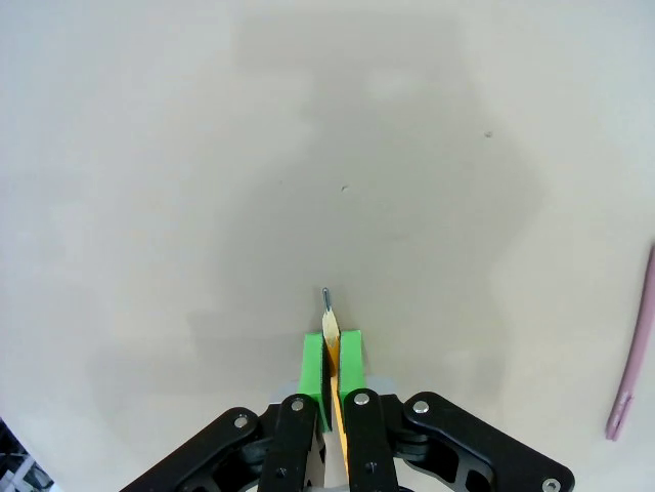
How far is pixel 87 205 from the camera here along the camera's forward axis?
0.14 meters

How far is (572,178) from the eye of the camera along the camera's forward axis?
0.13 metres

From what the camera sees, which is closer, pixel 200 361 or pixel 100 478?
pixel 200 361

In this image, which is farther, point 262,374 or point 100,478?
point 100,478

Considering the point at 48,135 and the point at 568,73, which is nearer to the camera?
the point at 568,73

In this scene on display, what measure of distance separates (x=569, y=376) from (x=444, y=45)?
0.17 m

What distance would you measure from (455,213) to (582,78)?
0.258ft

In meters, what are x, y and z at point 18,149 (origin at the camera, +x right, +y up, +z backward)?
(-0.157, 0.052, -0.134)

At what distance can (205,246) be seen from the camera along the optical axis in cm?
14.6

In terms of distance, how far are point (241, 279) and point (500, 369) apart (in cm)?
12.8

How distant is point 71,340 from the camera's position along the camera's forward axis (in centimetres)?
17.4

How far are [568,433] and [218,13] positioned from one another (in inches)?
11.13

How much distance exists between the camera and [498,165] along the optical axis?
12.7 centimetres

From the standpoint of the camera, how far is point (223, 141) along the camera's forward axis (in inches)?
5.15

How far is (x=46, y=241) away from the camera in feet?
0.50

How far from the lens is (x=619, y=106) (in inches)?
4.41

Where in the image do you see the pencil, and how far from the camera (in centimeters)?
[330,326], 15.2 centimeters

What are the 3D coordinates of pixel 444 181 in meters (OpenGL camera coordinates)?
(0.042, 0.026, -0.131)
